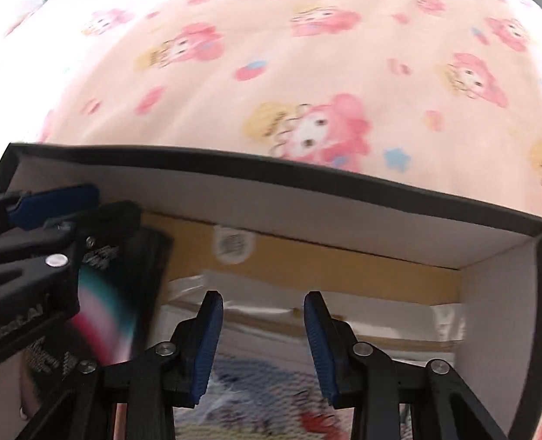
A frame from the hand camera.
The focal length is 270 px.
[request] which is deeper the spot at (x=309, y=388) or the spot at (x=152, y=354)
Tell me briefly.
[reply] The spot at (x=309, y=388) is deeper.
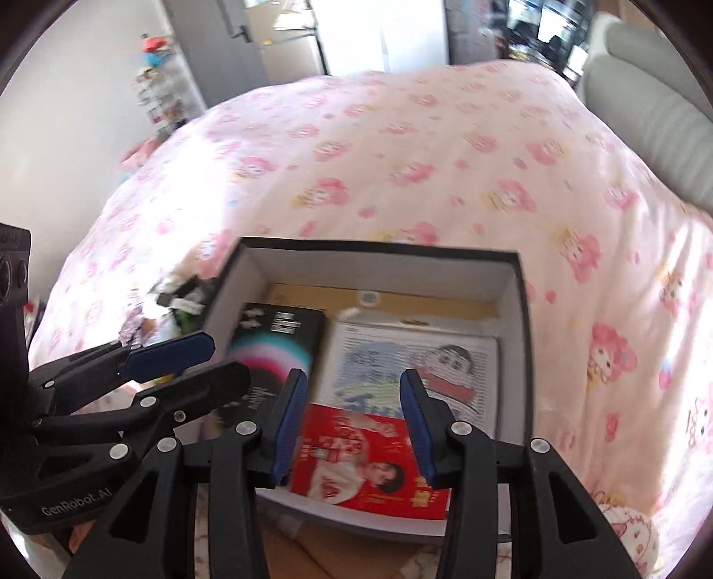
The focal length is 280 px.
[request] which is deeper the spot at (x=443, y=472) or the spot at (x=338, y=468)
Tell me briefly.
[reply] The spot at (x=338, y=468) is deeper.
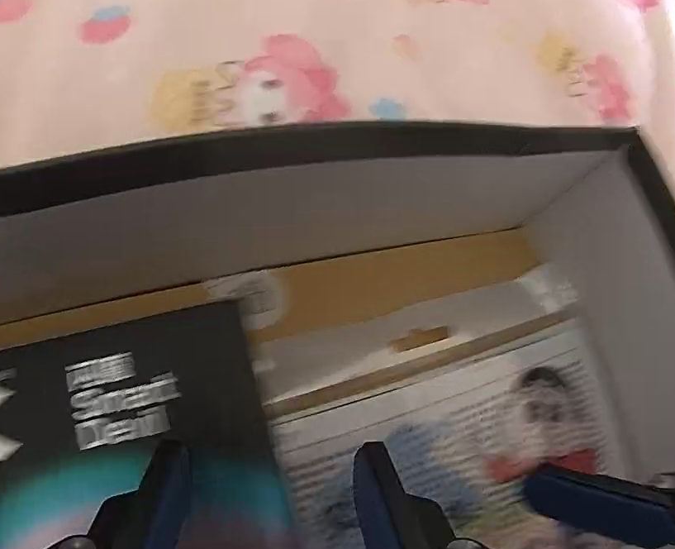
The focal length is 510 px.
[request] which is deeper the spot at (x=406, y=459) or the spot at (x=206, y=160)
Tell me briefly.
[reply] The spot at (x=406, y=459) is deeper.
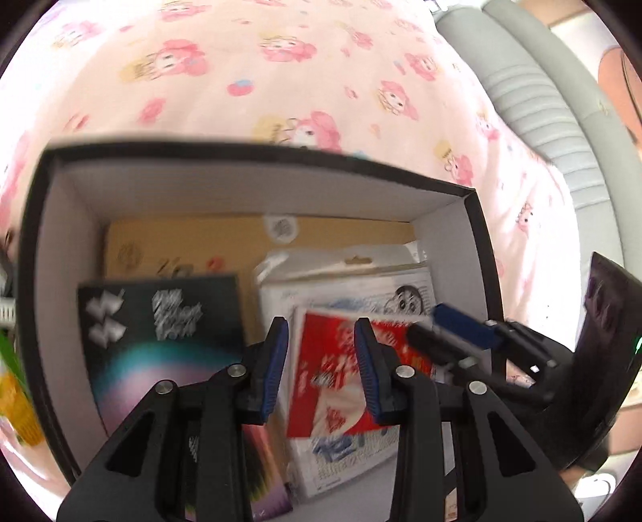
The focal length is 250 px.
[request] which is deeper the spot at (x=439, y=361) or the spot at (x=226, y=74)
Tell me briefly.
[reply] The spot at (x=226, y=74) is deeper.
